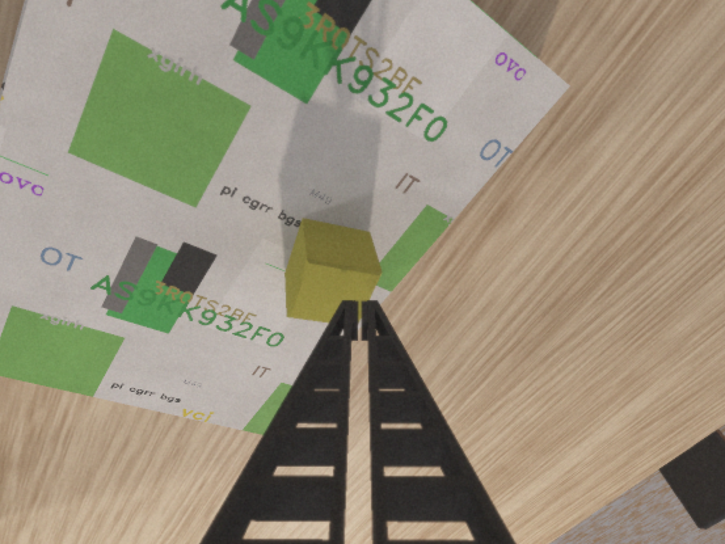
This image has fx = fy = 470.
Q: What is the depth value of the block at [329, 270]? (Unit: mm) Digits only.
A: 171
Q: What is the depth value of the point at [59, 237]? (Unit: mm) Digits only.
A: 178
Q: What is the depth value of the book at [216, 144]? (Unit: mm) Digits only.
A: 164
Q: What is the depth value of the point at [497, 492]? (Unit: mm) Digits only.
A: 428
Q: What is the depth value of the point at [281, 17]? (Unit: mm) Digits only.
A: 142
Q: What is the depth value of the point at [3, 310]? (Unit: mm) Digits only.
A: 194
